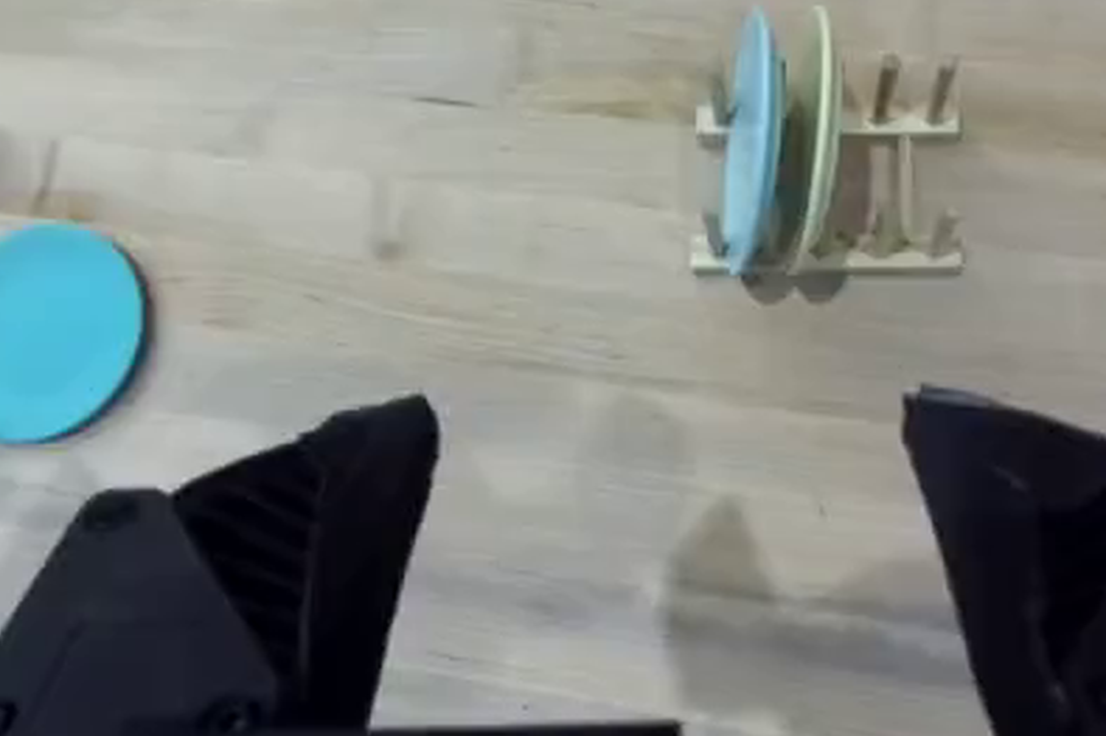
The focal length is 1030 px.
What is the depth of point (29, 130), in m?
0.563
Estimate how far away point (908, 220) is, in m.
0.493
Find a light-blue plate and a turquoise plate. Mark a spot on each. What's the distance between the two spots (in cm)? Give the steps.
Light-blue plate: at (756, 130), depth ≈ 41.4 cm
Turquoise plate: at (37, 335), depth ≈ 52.9 cm
Offset in the image plane ≈ 37.0 cm
Depth offset = 52.9 - 41.4 = 11.5 cm
Distance = √(offset in the image plane² + depth offset²) = √(37.0² + 11.5²) = 38.7 cm
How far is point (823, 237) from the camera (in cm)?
49.0
